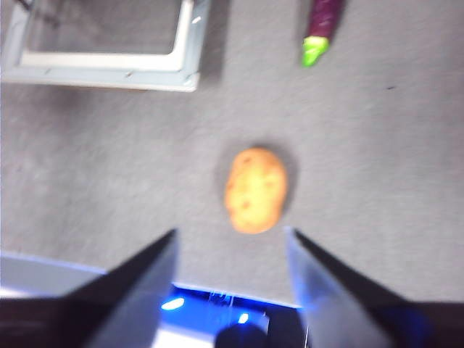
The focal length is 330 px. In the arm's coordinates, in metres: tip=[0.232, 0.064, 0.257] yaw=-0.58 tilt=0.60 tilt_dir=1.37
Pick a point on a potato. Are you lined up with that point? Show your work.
Potato: at (255, 191)
Spot straight below the gripper: (289, 234)
Gap right in the picture ≈ -0.028 m
Gap up in the picture ≈ 0.043 m
Picture right, in the arm's axes = (cos(yaw), sin(yaw)) = (cos(-0.58), sin(-0.58)) = (0.836, -0.548)
Picture up, in the arm's axes = (-sin(yaw), cos(yaw)) = (0.548, 0.836)
Move = gap right × picture right + gap up × picture up = -0.028 × (0.836, -0.548) + 0.043 × (0.548, 0.836) = (0.000, 0.051) m
Target = tip + move = (0.232, 0.064) + (0.000, 0.051) = (0.232, 0.115) m
Distance to move = √(0.000² + 0.051²) = 0.051 m
Lined up (within 0.02 m)? 0.051 ≥ 0.02, so no
